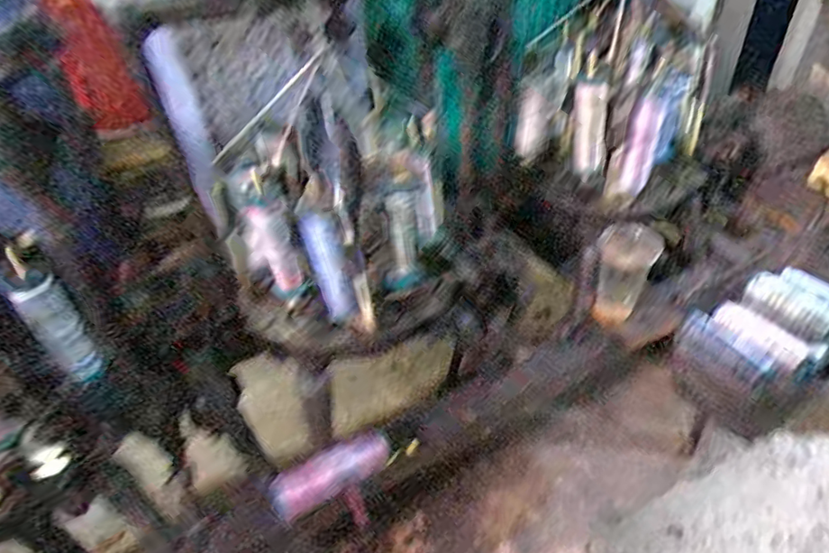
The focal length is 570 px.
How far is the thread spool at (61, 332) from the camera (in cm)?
62.3
